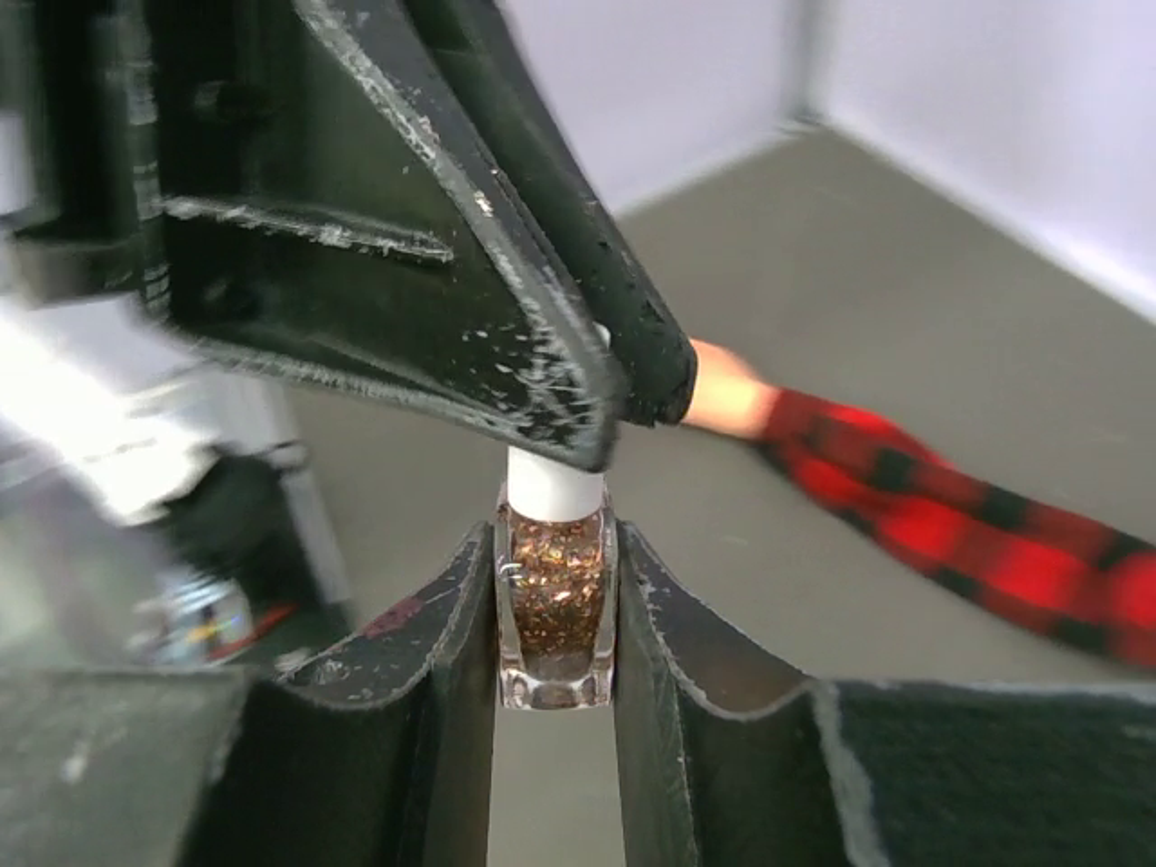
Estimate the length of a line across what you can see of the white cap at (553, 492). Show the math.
Actual size ≈ 1.6 cm
Endpoints: (508, 479), (600, 506)
Apparent size = √((600 - 508)² + (506 - 479)²) = 96 px
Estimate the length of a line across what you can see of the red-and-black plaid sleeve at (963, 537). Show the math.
Actual size ≈ 7.6 cm
Endpoints: (941, 584), (988, 485)
Apparent size = √((988 - 941)² + (584 - 485)²) = 110 px
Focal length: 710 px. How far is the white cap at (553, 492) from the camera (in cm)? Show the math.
Depth = focal length · actual size / apparent size = 710 · 1.6 / 96 = 11.8 cm
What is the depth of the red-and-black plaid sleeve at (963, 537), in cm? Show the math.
Depth = focal length · actual size / apparent size = 710 · 7.6 / 110 = 49.1 cm
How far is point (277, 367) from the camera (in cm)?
11.7
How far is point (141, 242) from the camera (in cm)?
11.2
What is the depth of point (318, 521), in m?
0.616
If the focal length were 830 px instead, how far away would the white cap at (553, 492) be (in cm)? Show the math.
Depth = focal length · actual size / apparent size = 830 · 1.6 / 96 = 13.8 cm
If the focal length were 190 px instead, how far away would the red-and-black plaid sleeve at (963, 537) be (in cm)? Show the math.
Depth = focal length · actual size / apparent size = 190 · 7.6 / 110 = 13.1 cm
